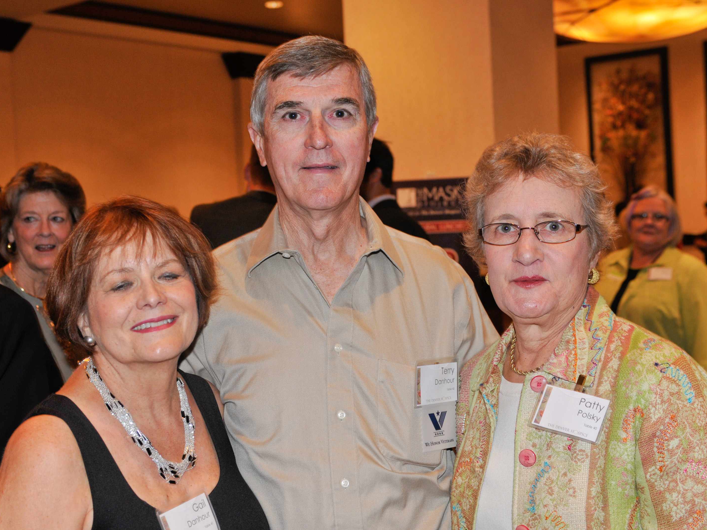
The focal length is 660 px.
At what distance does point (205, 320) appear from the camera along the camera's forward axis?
171 cm

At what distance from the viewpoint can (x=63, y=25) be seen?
767 cm

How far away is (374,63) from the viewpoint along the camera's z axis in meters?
4.28

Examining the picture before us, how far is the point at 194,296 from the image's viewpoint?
5.33 feet

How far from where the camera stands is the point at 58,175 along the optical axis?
325cm

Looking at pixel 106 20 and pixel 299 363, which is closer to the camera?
pixel 299 363

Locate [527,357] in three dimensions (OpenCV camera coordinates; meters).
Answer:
(0.45, 0.24, 1.73)

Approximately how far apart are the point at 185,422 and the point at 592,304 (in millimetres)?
1069

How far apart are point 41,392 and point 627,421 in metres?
1.75

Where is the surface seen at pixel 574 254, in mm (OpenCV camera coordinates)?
(528, -24, 1590)

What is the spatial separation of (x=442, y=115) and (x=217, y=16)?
18.3 ft

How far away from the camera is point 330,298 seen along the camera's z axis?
1845mm

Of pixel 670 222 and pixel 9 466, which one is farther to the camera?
pixel 670 222

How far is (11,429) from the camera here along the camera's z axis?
6.74 feet

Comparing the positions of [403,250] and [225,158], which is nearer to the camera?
[403,250]

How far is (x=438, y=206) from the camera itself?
4143 mm

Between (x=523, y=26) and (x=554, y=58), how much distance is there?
454 mm

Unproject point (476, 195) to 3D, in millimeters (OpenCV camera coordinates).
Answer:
(321, -180, 1730)

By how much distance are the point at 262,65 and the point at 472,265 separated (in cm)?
233

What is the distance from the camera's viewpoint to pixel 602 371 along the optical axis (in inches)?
59.8

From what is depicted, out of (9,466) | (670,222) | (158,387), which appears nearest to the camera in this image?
(9,466)

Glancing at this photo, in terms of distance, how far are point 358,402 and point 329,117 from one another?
783mm

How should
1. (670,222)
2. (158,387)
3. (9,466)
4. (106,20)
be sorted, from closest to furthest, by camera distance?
(9,466) < (158,387) < (670,222) < (106,20)
